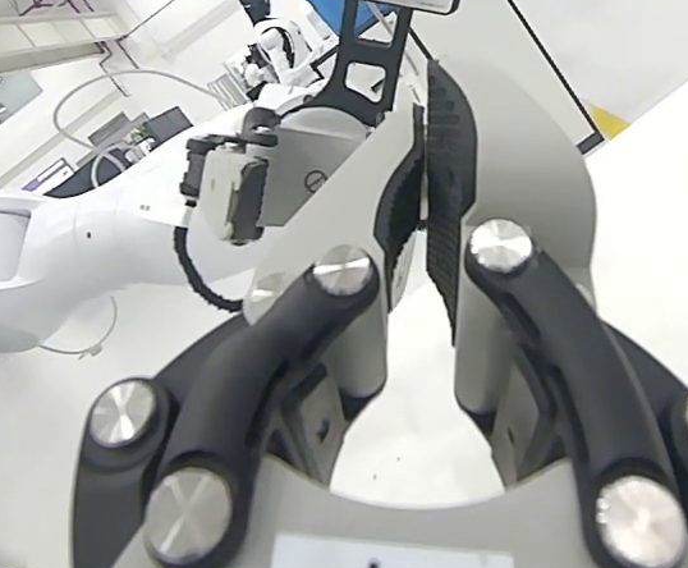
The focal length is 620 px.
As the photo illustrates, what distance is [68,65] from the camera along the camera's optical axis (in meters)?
6.318

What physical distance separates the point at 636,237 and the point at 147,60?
690.9 cm

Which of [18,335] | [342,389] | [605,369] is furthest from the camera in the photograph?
[18,335]

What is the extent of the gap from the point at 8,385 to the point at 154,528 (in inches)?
231.28

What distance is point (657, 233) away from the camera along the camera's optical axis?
1.437 ft

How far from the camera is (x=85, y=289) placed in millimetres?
499

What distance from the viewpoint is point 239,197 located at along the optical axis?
280mm

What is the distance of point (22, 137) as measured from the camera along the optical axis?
20.770ft

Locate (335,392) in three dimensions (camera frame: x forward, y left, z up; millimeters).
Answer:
(101, 1, -16)

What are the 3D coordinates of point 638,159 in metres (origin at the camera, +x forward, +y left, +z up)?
(0.525, -0.267, 0.107)

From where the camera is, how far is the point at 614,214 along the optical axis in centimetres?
49.5

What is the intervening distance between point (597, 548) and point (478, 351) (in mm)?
37

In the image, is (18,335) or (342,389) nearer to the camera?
(342,389)

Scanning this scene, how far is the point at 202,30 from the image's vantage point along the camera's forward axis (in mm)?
6214

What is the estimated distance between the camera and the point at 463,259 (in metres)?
0.100

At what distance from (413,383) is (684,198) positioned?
0.257 metres

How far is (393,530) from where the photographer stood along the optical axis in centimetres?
7.5

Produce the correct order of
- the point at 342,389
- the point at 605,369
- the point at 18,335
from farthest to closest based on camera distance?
the point at 18,335 > the point at 342,389 > the point at 605,369

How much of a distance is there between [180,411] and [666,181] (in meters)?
0.487

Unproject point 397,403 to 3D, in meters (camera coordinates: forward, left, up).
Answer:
(0.528, -0.045, -0.091)

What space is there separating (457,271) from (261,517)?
5.4cm
